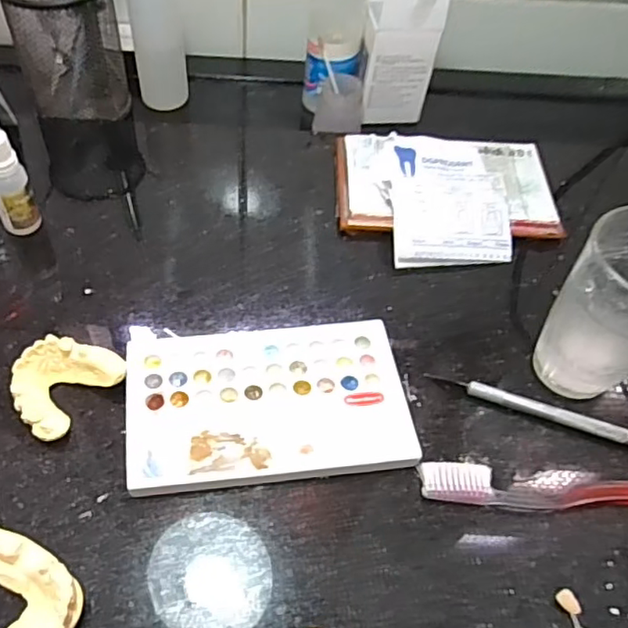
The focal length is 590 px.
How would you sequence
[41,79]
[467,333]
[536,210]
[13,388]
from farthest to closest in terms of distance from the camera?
[41,79], [536,210], [467,333], [13,388]

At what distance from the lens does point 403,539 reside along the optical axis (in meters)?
0.287

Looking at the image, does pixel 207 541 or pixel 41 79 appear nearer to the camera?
pixel 207 541

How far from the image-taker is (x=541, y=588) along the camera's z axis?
0.914ft

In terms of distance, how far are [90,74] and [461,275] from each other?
0.329 m

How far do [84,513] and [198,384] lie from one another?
0.302 ft

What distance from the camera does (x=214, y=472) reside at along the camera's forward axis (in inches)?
11.33

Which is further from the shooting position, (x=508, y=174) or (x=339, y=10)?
(x=339, y=10)

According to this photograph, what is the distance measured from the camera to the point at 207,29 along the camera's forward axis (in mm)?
576

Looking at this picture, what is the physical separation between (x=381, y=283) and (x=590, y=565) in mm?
205

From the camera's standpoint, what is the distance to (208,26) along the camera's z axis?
1.882 feet

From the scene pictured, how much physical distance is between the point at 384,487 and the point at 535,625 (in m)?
0.095

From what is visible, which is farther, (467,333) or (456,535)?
(467,333)

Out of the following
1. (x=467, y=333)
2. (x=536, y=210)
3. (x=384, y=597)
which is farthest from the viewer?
(x=536, y=210)

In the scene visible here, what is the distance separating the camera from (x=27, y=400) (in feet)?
0.995

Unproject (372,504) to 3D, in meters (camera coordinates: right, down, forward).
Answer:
(0.030, 0.102, 0.297)

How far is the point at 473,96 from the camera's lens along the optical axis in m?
0.587

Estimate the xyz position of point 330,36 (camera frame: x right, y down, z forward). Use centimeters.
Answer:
(0.8, -20.8, 50.1)

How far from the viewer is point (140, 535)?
10.72 inches

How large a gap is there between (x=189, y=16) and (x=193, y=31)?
1.2cm

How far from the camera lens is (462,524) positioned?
296mm

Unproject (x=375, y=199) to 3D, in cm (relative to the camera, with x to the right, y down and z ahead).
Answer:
(3.9, -7.4, 42.8)

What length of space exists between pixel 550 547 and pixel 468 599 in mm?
54
